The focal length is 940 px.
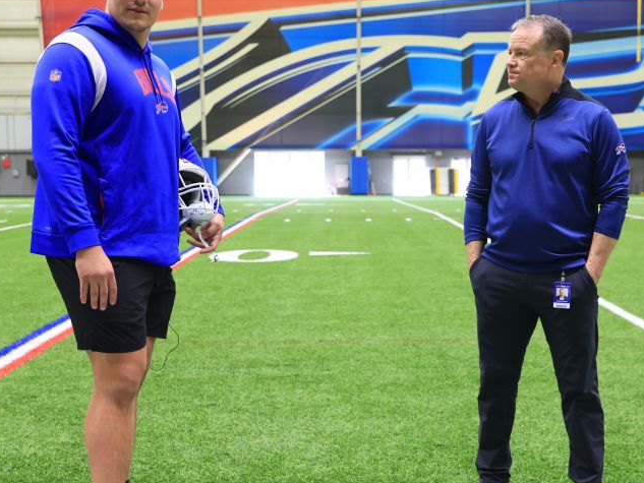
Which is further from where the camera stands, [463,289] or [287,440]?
[463,289]

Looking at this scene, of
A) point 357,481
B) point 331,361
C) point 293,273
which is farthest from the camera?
point 293,273

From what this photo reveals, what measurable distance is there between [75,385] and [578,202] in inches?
131

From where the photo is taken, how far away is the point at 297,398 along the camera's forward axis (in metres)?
5.20

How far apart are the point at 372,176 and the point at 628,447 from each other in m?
43.1

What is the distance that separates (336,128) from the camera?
44.8 meters

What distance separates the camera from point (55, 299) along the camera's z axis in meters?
9.00

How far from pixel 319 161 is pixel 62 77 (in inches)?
1755

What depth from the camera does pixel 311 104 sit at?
1760 inches

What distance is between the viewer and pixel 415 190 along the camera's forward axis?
4647 cm

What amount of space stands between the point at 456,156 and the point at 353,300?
38.3 metres

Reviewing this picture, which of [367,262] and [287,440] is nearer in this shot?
[287,440]

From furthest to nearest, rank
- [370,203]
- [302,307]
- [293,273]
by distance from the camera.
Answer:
1. [370,203]
2. [293,273]
3. [302,307]

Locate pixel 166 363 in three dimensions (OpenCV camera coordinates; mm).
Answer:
(-975, 775, 6116)

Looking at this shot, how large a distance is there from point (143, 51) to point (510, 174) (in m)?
1.31

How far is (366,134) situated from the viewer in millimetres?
44888

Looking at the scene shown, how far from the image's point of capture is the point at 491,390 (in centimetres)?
349

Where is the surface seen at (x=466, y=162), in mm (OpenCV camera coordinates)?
(7366, -4049, 47729)

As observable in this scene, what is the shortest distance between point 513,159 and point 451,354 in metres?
3.16

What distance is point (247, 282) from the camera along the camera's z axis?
10.3m

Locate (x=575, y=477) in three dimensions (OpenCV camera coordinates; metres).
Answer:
(0.90, 0.84, 3.29)

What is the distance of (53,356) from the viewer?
6.37 meters
